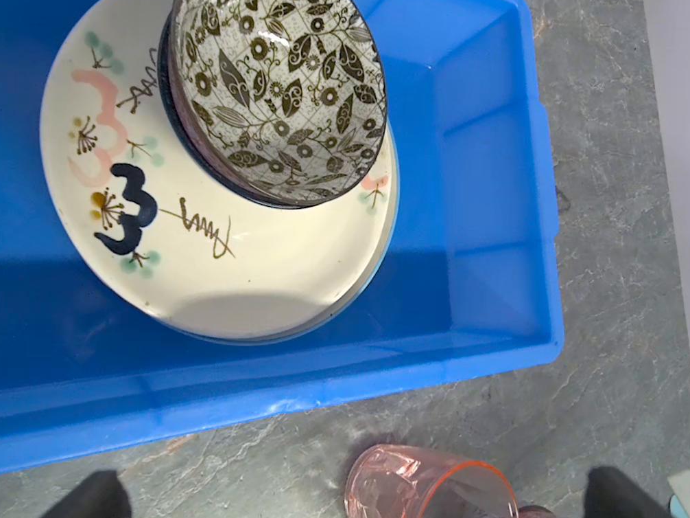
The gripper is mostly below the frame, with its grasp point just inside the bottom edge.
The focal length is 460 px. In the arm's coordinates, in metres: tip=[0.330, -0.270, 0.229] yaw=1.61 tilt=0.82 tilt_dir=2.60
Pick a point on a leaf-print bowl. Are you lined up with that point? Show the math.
Leaf-print bowl: pixel (278, 73)
Going straight down, the gripper lands at: (199, 416)
Offset right in the image: about 0.042 m
Offset up in the image: about 0.169 m
Image right, in the arm's axes = (cos(yaw), sin(yaw)) = (cos(1.61), sin(1.61)) = (-0.039, 0.999)
Image up, in the arm's axes = (-sin(yaw), cos(yaw)) = (-0.999, -0.039)
Move = offset right * image right + offset up * image up = 0.042 * (-0.039, 0.999) + 0.169 * (-0.999, -0.039) = (-0.170, 0.035) m
New position = tip + move = (0.330, -0.270) + (-0.170, 0.035) = (0.160, -0.235) m
Length of the move = sqrt((-0.170)^2 + 0.035^2) = 0.174 m
Lined up (within 0.02 m)? 0.174 >= 0.02, so no
